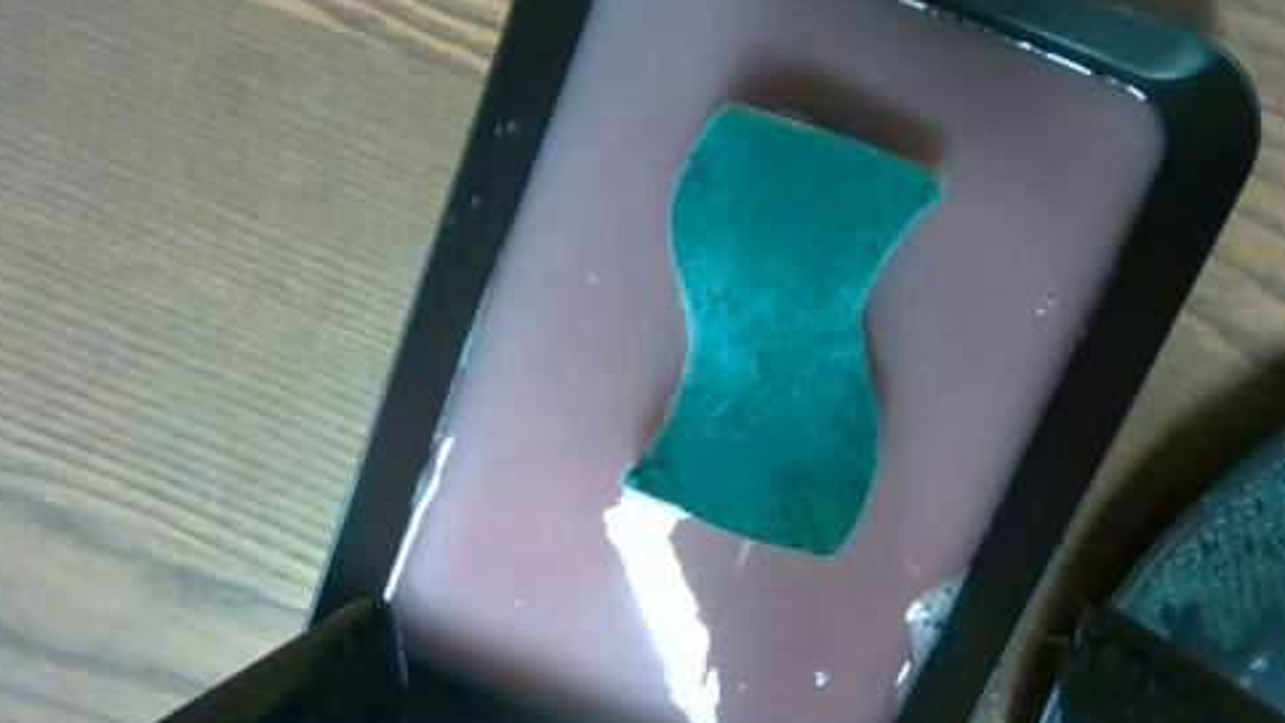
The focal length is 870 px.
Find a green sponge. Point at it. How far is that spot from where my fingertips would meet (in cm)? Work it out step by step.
Where the fingertips would meet: pixel (725, 650), depth ≈ 9.5 cm
Green sponge: pixel (785, 329), depth ≈ 23.8 cm
Ahead = object depth − fingertip depth = 23.8 − 9.5 = 14.3 cm
Right of the fingertips ≈ 1.5 cm
Down from the fingertips ≈ -3.8 cm
Distance = √(ahead² + right² + down²) = √(14.3² + 1.5² + (-3.8)²) = 14.9 cm
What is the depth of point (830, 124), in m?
0.25
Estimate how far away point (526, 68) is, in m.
0.23
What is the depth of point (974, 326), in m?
0.26
